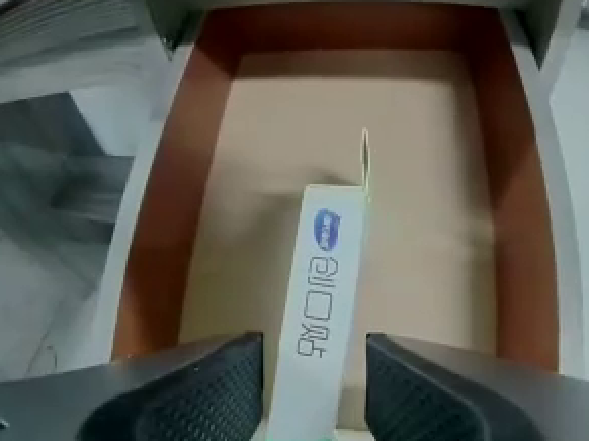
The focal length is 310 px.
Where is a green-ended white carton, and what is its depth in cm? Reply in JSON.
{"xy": [326, 268], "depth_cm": 10.2}
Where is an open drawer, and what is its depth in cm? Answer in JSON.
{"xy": [152, 227], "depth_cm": 14.0}
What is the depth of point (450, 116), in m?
0.183
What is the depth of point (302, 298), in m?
0.105
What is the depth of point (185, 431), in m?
0.060
